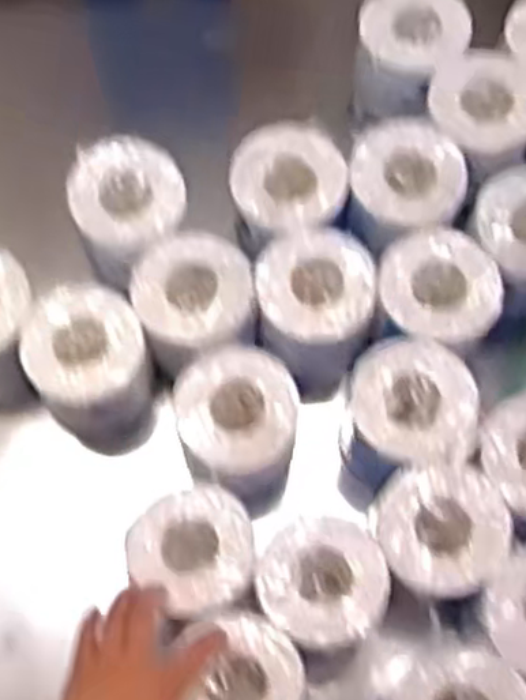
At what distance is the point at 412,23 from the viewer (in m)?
0.89

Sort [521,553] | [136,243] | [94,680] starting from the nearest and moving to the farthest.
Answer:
[94,680], [521,553], [136,243]

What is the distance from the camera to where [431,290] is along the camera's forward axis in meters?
0.79

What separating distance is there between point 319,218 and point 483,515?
276 mm

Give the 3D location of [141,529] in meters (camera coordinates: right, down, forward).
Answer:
(-0.092, 0.136, 0.716)

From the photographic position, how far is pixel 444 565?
704 mm

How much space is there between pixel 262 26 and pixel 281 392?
40.24 inches

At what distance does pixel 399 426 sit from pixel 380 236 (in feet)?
0.56

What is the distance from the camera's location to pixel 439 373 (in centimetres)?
75.5

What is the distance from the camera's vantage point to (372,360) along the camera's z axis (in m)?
0.76

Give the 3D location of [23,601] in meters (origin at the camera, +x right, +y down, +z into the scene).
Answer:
(-0.202, 0.212, 0.794)

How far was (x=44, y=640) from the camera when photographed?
30.64 inches

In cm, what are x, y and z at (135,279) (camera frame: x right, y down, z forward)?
(-10.5, -5.7, 79.0)

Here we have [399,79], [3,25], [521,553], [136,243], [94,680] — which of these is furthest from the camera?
[3,25]

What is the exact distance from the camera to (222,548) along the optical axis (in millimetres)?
704

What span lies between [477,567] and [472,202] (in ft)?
1.02

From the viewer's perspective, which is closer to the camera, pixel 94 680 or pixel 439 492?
pixel 94 680

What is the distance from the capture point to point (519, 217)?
80.0 cm

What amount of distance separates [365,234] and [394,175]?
0.179ft

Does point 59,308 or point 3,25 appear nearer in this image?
point 59,308

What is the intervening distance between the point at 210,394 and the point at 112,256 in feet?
0.49

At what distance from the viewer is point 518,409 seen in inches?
30.01

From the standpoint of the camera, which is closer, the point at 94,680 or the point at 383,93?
the point at 94,680
